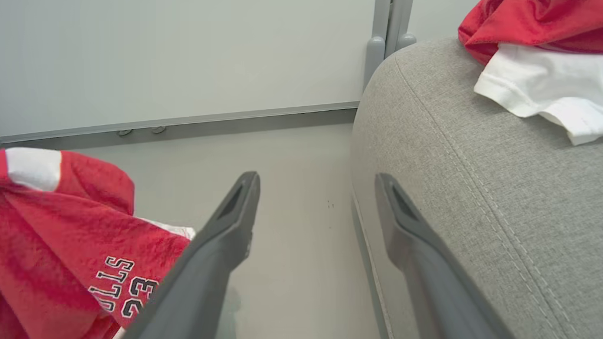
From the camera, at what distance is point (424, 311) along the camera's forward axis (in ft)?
0.220

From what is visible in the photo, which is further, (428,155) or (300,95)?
(300,95)

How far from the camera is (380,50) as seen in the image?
0.615 metres

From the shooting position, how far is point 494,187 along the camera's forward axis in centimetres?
20.3

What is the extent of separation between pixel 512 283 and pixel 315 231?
1.333ft

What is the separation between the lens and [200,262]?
0.245 feet

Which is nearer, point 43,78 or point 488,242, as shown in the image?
point 488,242

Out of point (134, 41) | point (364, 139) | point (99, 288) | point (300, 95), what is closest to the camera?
point (99, 288)

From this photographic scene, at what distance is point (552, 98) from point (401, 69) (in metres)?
0.163

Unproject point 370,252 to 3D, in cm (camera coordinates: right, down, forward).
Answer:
(9.4, 11.2, 39.8)

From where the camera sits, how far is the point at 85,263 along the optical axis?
22.9 cm

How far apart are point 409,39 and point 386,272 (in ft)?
1.664

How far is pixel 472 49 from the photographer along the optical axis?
0.247 metres

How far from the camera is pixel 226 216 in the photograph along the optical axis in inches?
3.55

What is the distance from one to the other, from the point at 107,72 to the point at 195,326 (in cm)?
72.3

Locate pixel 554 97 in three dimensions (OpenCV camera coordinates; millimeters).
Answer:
(187, -53, 205)

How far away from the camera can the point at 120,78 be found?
628mm

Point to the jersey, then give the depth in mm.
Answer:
(566, 16), 195 mm
